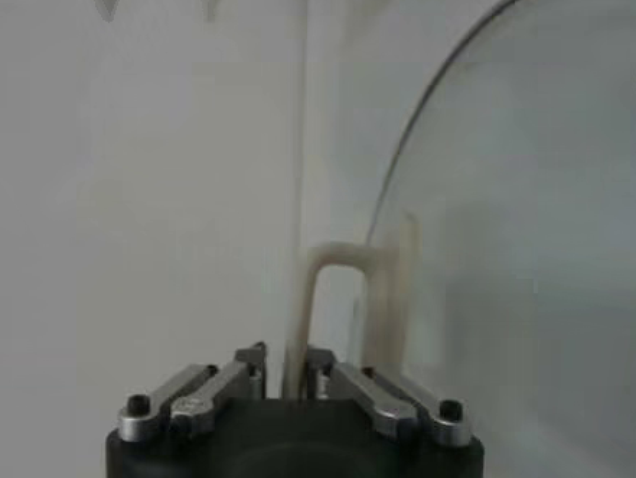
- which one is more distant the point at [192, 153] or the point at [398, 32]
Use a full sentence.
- Seen from the camera, of the point at [192, 153] and the point at [398, 32] the further one is the point at [192, 153].
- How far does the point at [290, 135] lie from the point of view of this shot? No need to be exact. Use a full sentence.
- The camera sees the point at [290, 135] at a depth of 583 millimeters.
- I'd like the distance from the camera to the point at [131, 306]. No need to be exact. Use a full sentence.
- The depth at the point at [131, 306] is 529 millimeters.
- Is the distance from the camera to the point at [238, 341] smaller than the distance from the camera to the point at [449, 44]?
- no
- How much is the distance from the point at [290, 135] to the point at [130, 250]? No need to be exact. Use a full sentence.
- The distance separating the point at [290, 135] and the point at [130, 250] is roughly 237 millimeters.
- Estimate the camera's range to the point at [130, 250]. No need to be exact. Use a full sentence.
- Looking through the camera, the point at [130, 250] is about 532 millimeters away.
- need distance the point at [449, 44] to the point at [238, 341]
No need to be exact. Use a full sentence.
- From the point at [449, 44] to the point at [238, 341] it is 401 millimeters.
